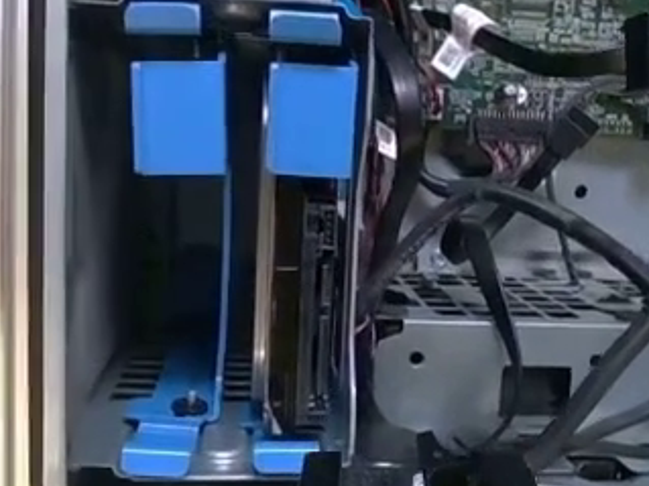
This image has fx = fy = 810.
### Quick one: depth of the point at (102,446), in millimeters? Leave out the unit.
208

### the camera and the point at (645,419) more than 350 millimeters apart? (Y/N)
N

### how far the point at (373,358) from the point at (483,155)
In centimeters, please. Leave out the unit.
11.4

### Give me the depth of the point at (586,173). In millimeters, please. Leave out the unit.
352

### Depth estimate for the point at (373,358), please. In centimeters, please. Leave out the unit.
25.8

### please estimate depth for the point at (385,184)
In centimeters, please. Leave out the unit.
23.9

